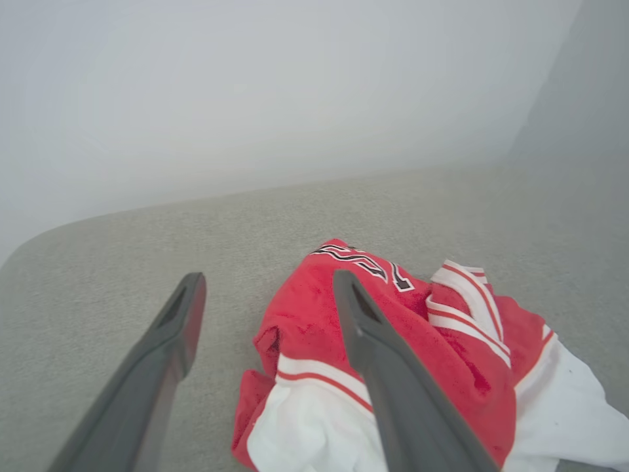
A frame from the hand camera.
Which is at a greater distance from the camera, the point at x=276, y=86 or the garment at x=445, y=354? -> The point at x=276, y=86.
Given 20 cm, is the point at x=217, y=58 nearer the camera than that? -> No.
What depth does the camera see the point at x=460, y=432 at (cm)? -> Around 5.9 cm.
